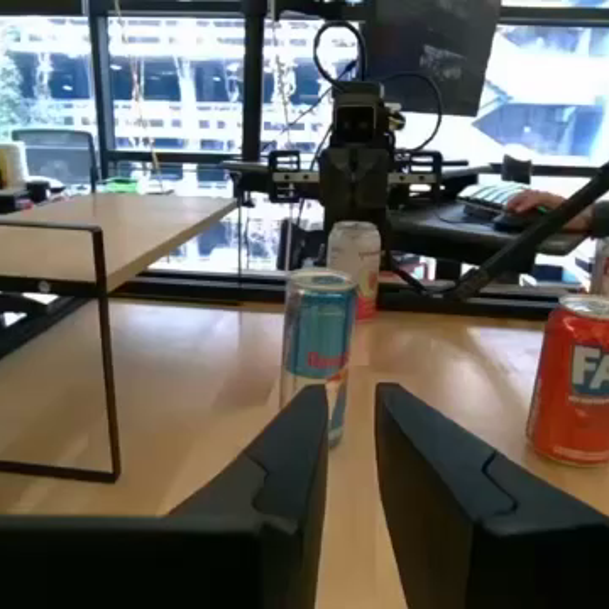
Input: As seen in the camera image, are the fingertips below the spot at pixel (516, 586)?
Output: no
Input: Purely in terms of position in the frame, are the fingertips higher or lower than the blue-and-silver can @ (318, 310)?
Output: lower
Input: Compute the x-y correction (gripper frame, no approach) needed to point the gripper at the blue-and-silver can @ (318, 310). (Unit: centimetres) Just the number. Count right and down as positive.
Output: [0.5, 7.4]
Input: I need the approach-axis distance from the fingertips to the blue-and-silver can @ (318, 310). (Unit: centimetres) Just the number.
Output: 26.0
